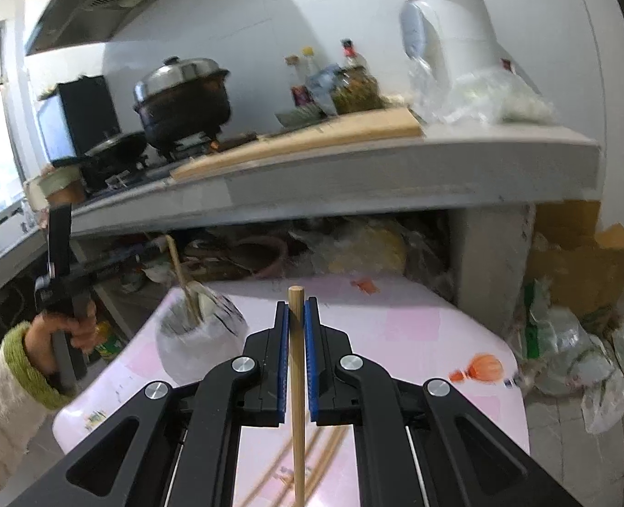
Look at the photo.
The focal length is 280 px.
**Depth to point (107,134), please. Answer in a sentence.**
Relative to the camera, point (107,134) sits at a depth of 1051 mm.

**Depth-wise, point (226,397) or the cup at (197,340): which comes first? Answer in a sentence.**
Of point (226,397) and the cup at (197,340), the shallower in depth is point (226,397).

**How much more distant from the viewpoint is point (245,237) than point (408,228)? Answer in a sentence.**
The additional distance from the camera to point (245,237), beyond point (408,228), is 277 mm.

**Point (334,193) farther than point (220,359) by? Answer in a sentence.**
Depth-wise, point (334,193) exceeds point (220,359) by 67 mm.

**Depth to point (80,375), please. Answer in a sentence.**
The depth of point (80,375) is 233 mm.

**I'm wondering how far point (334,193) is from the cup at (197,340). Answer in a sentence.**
Taking depth into account, the cup at (197,340) and point (334,193) are 272 mm apart.

